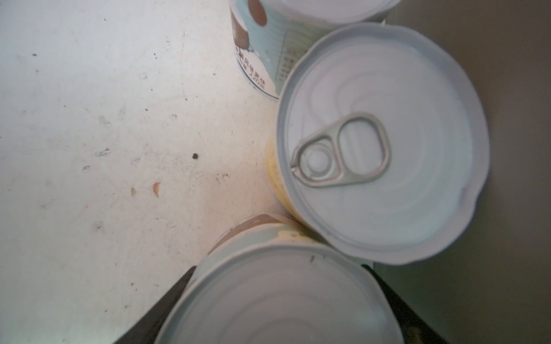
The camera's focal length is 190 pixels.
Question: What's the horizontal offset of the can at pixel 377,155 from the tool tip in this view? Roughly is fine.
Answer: 3cm to the right

